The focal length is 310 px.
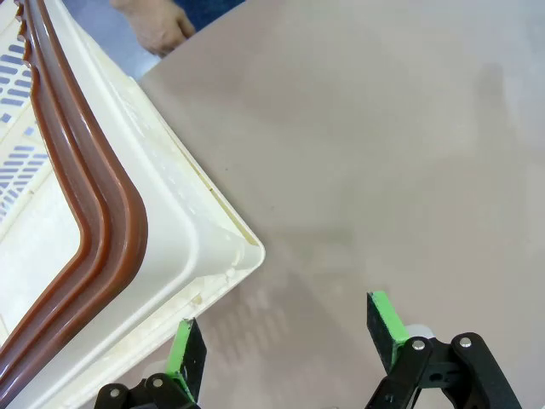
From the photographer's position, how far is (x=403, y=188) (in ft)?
0.81

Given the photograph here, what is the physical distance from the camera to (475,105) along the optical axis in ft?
0.82

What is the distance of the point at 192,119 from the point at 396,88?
0.19 m

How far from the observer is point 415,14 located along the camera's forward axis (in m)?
0.27

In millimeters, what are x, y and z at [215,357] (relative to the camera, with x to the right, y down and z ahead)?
(-45, 125, 242)

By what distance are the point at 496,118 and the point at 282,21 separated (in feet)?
0.80

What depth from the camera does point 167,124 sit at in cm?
26.9

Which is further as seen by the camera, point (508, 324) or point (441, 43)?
point (441, 43)

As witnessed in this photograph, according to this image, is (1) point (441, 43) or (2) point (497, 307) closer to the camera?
(2) point (497, 307)

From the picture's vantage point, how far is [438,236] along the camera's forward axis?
23.9 cm

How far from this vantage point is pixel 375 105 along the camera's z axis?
25.8 centimetres

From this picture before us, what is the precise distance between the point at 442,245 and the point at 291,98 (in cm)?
18.7

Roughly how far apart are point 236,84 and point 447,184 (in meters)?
0.21

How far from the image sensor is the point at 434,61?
0.26 meters

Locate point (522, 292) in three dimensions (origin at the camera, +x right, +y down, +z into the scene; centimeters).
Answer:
(25.1, 8.0, 22.1)

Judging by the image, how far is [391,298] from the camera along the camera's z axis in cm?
23.6

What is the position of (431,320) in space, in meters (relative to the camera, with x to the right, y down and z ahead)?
(0.142, 0.095, 0.230)

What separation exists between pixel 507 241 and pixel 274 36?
304 millimetres

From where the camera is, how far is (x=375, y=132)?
25.5cm

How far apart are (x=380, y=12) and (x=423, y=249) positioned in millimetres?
250
